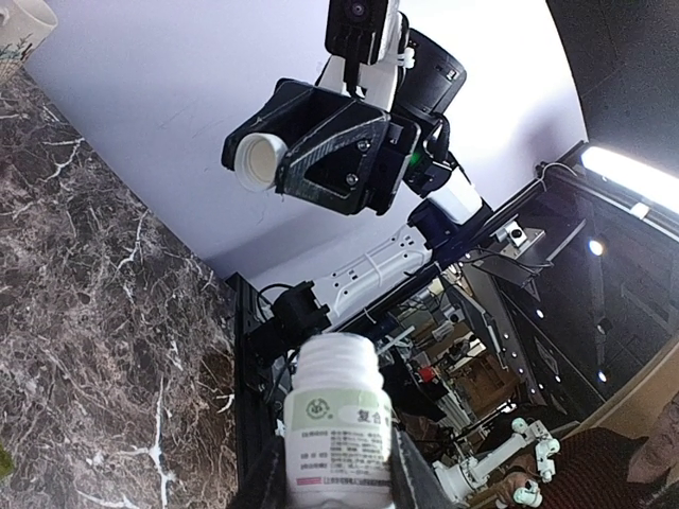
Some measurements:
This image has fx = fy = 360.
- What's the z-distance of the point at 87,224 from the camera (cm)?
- 40.2 cm
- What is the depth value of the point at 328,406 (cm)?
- 8.1 cm
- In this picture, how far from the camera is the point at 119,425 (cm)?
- 26.9 cm
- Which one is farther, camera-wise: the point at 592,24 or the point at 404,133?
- the point at 592,24
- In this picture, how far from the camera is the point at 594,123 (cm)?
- 251.1 cm
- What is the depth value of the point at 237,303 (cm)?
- 66.6 cm
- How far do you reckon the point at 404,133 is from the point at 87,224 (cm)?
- 41.1 cm
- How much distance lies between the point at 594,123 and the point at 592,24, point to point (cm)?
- 89.7 cm
